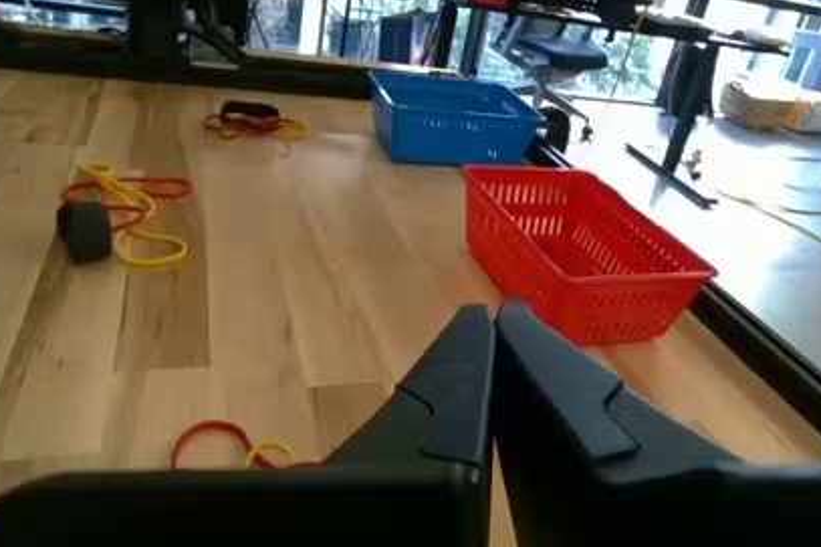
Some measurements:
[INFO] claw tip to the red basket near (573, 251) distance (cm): 40.3
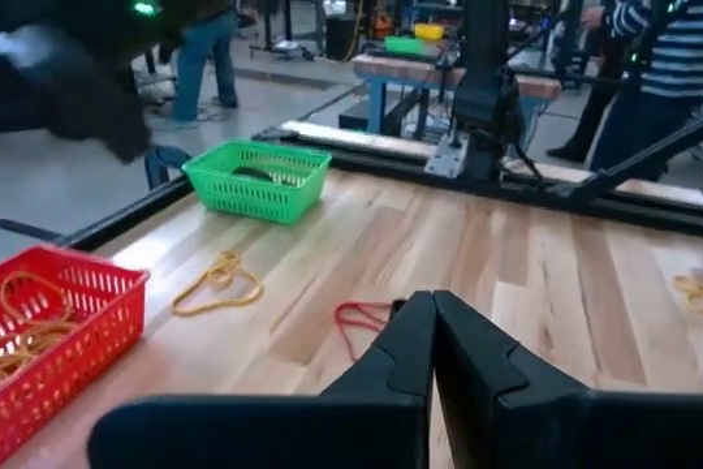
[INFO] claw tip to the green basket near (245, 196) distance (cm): 43.9
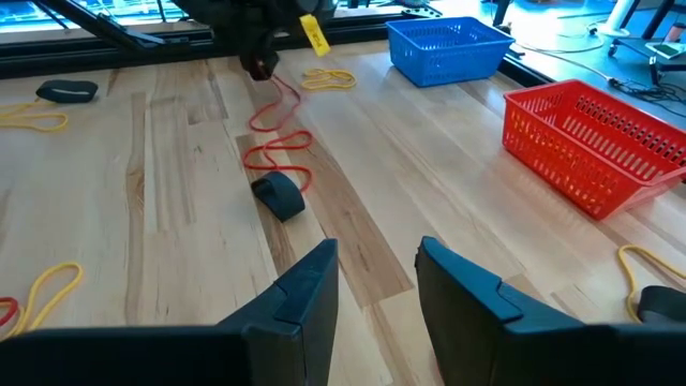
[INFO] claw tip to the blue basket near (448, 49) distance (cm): 40.6
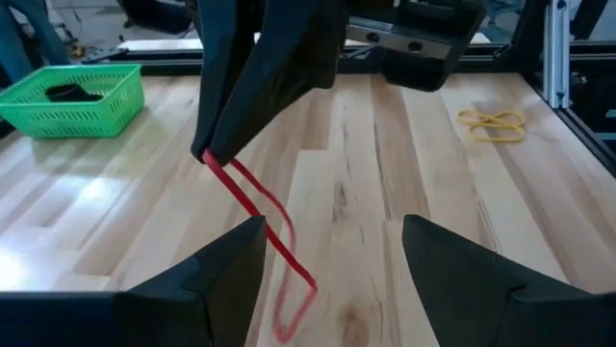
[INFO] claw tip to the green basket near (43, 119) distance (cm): 44.7
